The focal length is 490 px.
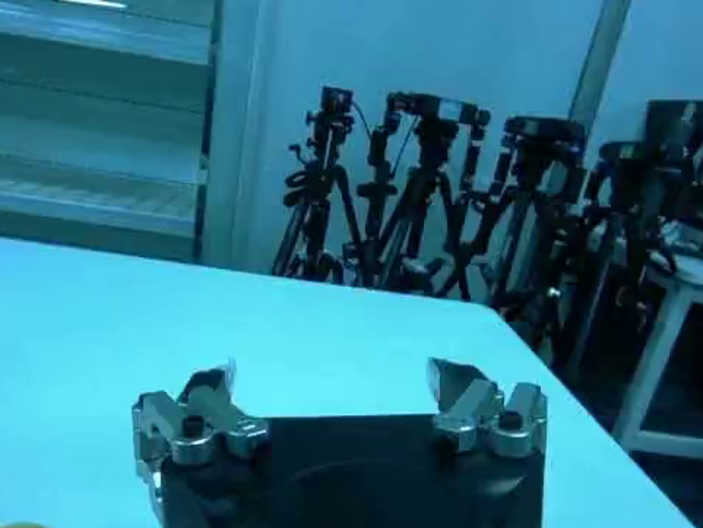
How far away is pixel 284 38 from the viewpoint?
1502mm

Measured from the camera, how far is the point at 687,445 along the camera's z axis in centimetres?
142.9

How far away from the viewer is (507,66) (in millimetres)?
1610

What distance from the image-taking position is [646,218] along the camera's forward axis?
124.2cm

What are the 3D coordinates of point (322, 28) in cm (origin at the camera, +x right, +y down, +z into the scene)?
(-9.3, -72.9, 150.7)

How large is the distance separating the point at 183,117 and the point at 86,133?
0.285 meters

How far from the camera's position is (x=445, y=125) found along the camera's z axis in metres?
1.212

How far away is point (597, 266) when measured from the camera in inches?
50.97

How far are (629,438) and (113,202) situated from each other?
4.918 ft

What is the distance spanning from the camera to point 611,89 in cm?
166.0

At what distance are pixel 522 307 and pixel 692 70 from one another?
108.8 cm

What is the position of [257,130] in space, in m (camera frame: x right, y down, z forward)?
(-0.304, -0.429, 1.557)

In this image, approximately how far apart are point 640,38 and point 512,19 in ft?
1.418

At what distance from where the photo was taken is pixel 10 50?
127.2 cm

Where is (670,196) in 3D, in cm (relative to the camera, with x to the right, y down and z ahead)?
(76.7, -16.1, 120.6)

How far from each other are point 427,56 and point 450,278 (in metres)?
0.728

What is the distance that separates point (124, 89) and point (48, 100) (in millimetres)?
219

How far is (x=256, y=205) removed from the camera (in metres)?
1.617
